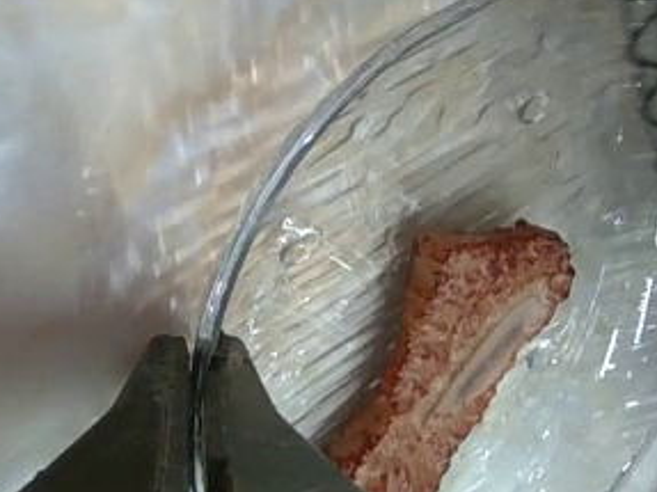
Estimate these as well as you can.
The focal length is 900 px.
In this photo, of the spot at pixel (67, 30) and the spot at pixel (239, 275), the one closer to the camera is the spot at pixel (67, 30).
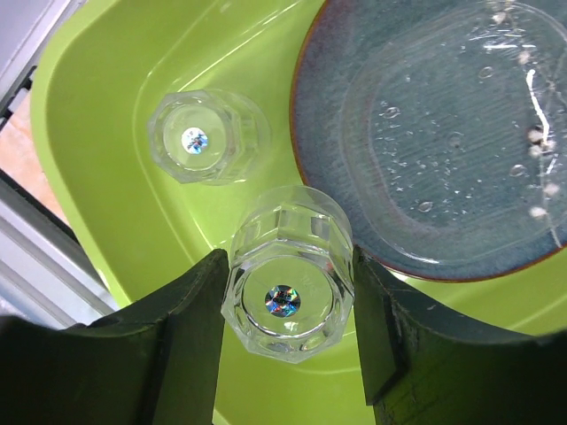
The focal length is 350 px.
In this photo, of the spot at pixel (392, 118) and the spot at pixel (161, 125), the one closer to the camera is the spot at pixel (161, 125).
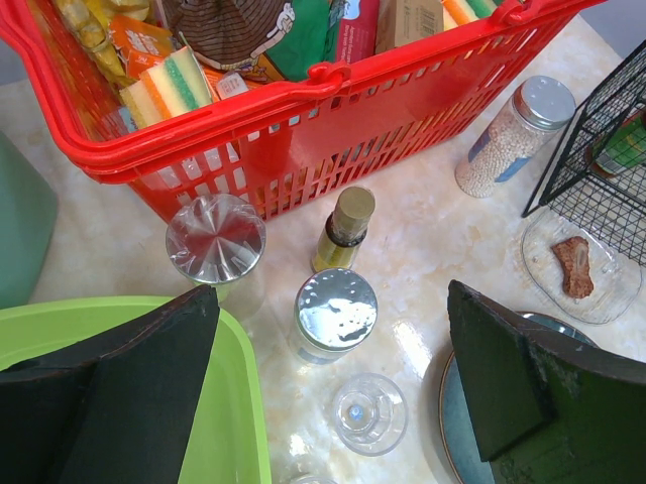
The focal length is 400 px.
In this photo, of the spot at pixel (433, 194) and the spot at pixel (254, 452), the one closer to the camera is the spot at pixel (254, 452).
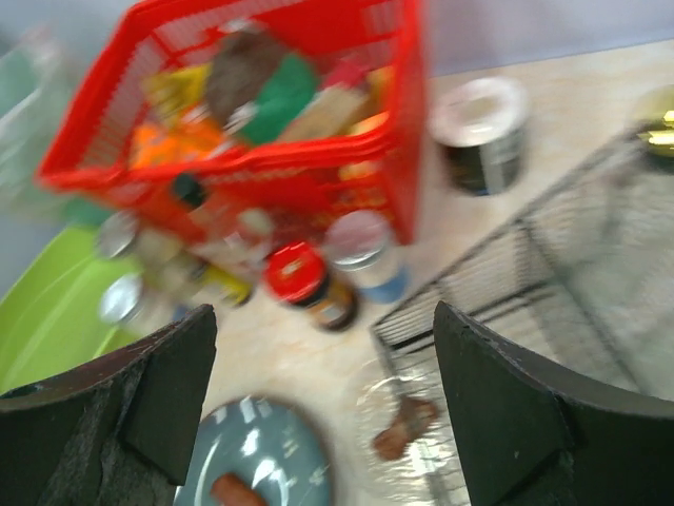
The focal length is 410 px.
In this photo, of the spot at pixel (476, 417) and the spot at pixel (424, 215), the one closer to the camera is the spot at pixel (476, 417).
